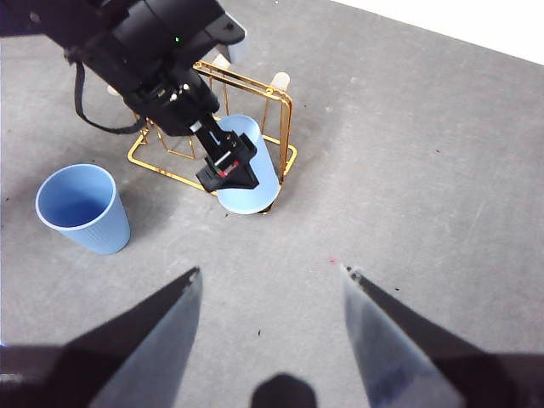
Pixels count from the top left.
Looking at the picture, what's the actual width of the upright cup?
~10.9 centimetres
Depth reading at the upright cup?
~48.0 centimetres
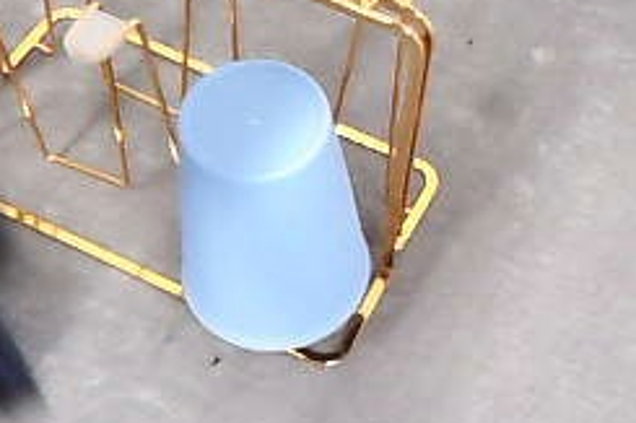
Looking at the picture, what's the actual width of the racked cup?
~6.8 centimetres
Depth reading at the racked cup?
~41.8 centimetres
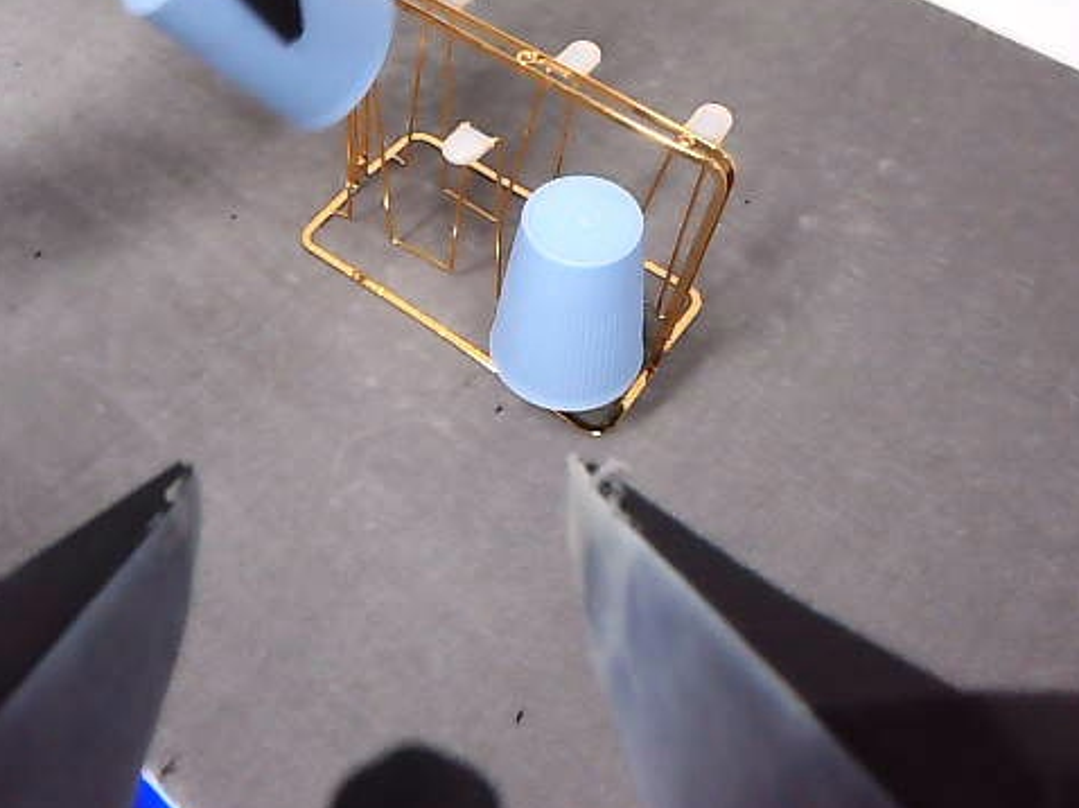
Depth reading at the held cup at <317, 59>?
~47.4 centimetres
